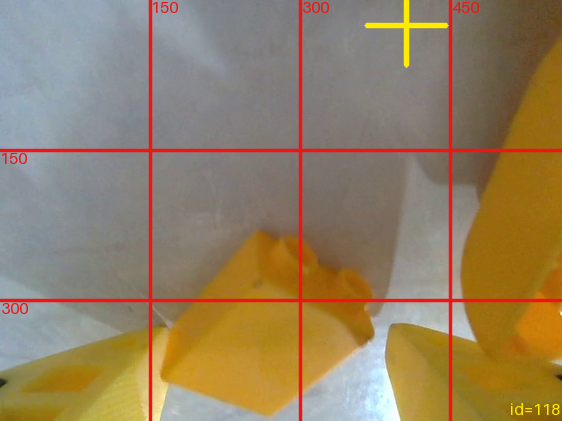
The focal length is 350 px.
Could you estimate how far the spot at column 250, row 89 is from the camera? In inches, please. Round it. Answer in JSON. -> {"answer_in": 2}
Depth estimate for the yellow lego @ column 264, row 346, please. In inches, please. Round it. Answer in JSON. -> {"answer_in": 3}
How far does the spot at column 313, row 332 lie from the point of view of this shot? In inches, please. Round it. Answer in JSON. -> {"answer_in": 3}
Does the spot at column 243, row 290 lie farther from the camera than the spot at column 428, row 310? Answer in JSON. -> {"answer": false}
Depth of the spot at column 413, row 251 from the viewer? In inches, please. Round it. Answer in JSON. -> {"answer_in": 3}
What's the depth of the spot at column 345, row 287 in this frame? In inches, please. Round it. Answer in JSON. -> {"answer_in": 3}
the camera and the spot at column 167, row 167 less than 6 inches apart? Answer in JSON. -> {"answer": true}
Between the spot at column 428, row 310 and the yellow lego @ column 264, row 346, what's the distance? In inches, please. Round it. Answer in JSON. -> {"answer_in": 2}
